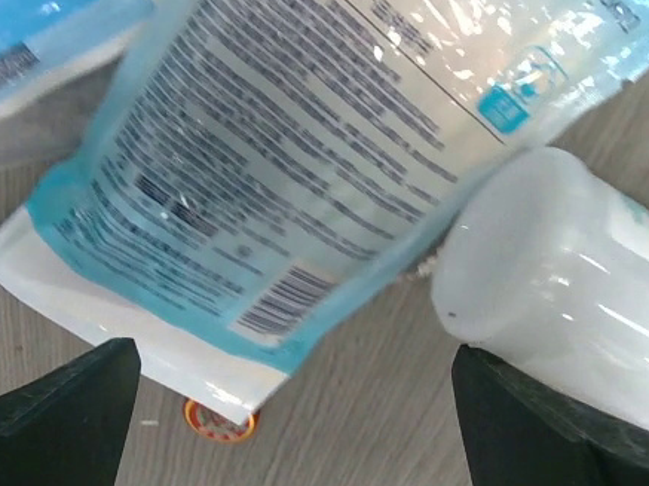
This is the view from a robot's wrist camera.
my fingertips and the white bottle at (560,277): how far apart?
Approximately 2.6 in.
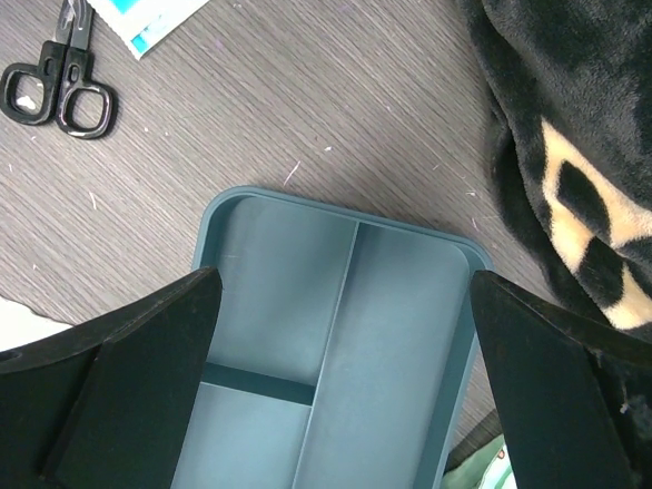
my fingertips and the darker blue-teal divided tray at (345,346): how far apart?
Approximately 4.7 in.
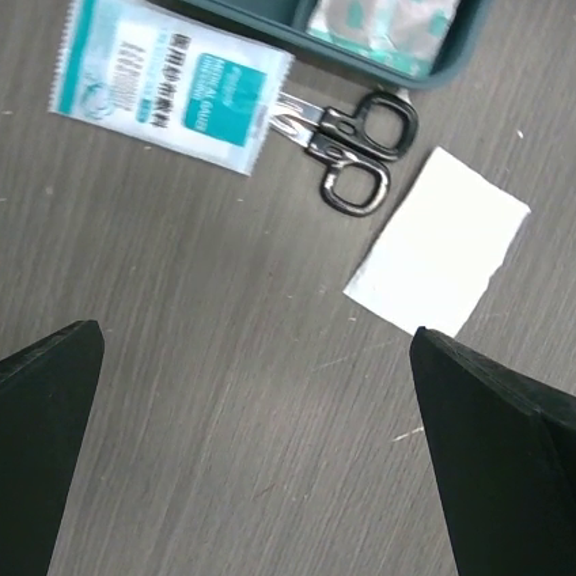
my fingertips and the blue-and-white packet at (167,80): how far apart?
Approximately 6.0 in.
